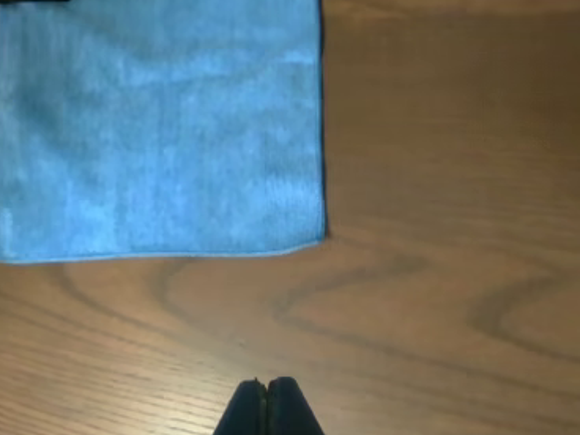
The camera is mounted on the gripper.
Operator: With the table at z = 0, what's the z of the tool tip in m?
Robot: Around 0.266 m.
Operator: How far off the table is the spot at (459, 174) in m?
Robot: Around 0.000 m.
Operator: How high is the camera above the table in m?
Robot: Around 0.362 m.
